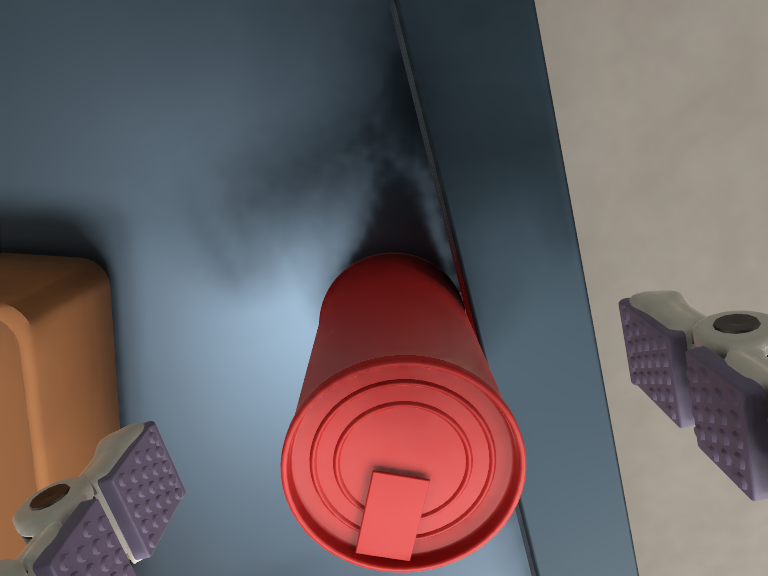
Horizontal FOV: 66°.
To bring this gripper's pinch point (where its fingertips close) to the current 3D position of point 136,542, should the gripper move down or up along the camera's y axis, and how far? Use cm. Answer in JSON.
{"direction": "down", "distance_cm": 2.8}

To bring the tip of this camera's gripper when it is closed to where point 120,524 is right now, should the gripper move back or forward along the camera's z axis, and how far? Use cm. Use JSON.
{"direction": "back", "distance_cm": 1.9}

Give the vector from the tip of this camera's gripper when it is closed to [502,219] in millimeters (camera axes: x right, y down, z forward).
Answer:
(36, -50, 44)

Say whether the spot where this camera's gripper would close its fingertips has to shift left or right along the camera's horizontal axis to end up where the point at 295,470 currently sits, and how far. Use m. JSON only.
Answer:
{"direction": "left", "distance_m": 0.023}

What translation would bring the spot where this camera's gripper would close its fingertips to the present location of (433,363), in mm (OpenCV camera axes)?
(9, -11, -17)

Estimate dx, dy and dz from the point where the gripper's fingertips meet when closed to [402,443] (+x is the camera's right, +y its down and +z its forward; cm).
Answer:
(0.2, 0.9, -0.7)

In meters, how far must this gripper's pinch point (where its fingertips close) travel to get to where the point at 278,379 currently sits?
0.103

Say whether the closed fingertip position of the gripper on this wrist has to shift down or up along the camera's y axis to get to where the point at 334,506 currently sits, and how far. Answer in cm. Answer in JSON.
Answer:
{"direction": "down", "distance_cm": 2.6}

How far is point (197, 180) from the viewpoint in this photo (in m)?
0.216

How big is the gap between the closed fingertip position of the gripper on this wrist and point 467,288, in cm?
6.4

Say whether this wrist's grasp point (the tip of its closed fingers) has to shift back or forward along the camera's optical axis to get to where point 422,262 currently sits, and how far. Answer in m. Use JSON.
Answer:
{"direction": "forward", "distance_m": 0.075}

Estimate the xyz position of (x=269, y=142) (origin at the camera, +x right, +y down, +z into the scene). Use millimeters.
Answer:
(-41, -52, 212)

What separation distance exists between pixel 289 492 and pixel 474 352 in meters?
0.058

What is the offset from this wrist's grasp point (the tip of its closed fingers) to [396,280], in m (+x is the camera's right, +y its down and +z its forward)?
(0.002, -0.030, 0.044)

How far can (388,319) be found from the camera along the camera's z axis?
0.514ft

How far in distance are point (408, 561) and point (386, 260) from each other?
10.4cm

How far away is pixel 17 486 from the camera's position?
9.74 inches

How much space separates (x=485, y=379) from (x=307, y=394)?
42 mm

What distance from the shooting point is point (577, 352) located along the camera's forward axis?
20.5cm

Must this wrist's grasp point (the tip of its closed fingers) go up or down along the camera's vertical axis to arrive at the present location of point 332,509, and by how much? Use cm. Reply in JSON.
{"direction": "down", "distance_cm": 2.6}
